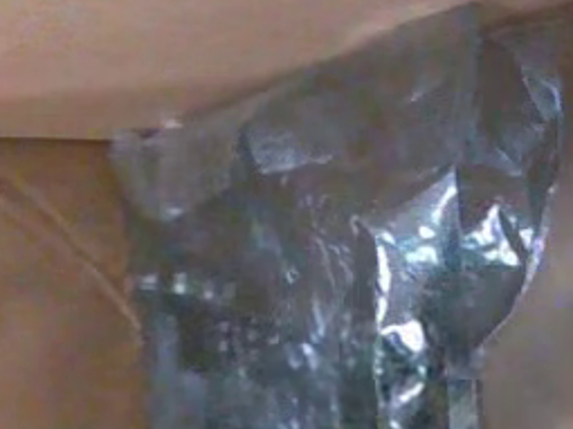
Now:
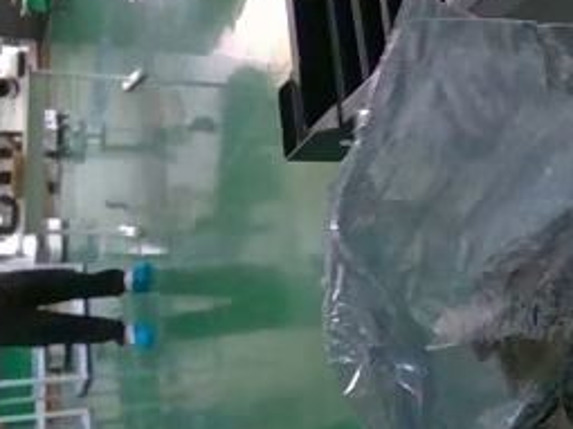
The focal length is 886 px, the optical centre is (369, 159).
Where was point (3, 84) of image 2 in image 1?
out of view
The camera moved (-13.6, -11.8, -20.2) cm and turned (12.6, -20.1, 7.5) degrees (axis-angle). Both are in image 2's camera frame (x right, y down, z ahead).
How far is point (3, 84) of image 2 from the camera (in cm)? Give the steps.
In image 1: out of view, so can't triangulate
Estimated depth ≈ 464.3 cm
